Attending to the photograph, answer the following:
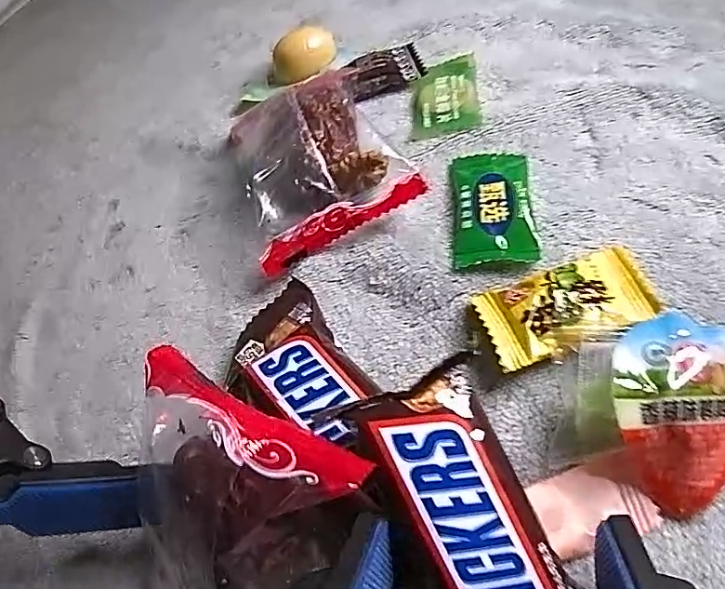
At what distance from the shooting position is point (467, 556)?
0.10 meters

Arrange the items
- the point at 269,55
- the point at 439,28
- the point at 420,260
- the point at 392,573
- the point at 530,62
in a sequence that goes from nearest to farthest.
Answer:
the point at 392,573 → the point at 420,260 → the point at 530,62 → the point at 439,28 → the point at 269,55

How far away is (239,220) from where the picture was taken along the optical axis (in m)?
0.21

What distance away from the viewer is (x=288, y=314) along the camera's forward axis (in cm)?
16.8

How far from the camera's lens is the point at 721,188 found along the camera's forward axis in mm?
158

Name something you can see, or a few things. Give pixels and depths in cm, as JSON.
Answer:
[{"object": "yellow packet", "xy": [560, 306], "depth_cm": 14.5}, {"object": "strawberry-shaped pack", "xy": [681, 417], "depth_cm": 11.2}, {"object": "yellow ball", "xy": [301, 48], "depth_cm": 23.2}]

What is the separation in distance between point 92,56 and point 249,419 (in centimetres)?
35.1

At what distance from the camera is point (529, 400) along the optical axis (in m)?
0.14

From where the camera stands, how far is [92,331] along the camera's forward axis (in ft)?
0.68

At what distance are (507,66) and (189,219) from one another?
0.453 ft

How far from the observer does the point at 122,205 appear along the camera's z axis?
239 millimetres

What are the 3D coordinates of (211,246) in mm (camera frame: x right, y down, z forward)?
(-56, -19, 207)

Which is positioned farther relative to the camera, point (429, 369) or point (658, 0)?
point (658, 0)

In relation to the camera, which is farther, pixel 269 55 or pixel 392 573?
pixel 269 55

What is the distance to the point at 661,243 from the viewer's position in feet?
0.51

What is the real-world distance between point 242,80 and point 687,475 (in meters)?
0.25

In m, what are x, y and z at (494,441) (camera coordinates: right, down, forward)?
(0.028, 0.032, 0.119)

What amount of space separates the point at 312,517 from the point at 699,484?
89mm
